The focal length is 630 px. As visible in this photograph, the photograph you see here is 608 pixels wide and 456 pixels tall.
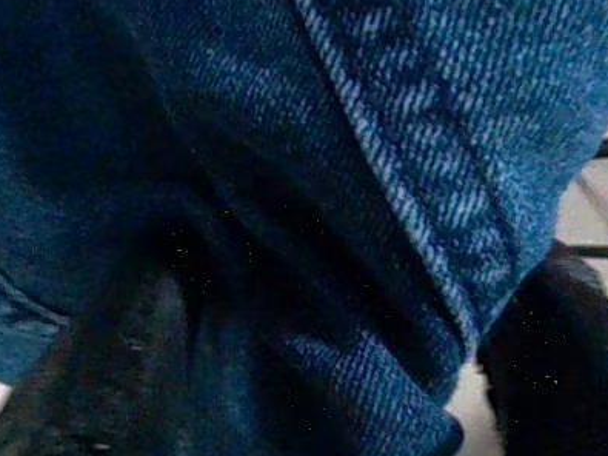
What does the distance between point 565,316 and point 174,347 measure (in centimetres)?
4.6

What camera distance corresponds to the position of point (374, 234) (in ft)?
0.214

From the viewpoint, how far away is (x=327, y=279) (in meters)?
0.069

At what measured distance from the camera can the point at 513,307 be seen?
76 millimetres

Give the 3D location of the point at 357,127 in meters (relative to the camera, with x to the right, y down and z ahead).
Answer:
(0.005, -0.010, 0.062)

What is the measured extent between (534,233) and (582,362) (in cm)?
1.5

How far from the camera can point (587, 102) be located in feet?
0.217

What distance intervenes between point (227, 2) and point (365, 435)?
0.160 ft

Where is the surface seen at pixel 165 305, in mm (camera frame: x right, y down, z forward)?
(-17, 10, 78)

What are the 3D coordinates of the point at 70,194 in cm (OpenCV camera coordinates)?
(-3.8, -0.5, 10.0)

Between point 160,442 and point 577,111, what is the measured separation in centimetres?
5.9

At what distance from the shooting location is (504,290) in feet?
0.223

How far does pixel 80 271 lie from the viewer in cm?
10.6

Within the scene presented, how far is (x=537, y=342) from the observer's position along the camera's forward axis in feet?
0.239

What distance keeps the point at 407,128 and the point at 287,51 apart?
0.57 inches

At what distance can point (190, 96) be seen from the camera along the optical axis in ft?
0.225

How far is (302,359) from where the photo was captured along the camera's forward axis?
71 mm
